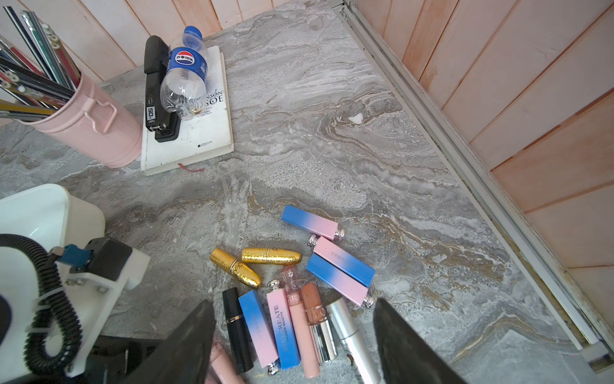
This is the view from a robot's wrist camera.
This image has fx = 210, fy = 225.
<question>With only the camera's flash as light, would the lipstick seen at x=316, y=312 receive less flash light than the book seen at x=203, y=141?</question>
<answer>no</answer>
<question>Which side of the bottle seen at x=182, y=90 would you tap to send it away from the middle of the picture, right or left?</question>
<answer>right</answer>
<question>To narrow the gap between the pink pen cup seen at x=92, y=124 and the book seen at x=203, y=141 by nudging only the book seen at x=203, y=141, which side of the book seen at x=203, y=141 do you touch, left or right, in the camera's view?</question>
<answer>right</answer>
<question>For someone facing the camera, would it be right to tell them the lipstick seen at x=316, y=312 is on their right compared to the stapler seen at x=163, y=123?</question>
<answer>no</answer>
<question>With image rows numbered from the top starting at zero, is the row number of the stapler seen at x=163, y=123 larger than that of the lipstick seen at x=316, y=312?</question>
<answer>no</answer>
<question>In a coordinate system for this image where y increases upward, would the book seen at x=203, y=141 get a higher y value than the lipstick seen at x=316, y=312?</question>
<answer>yes</answer>
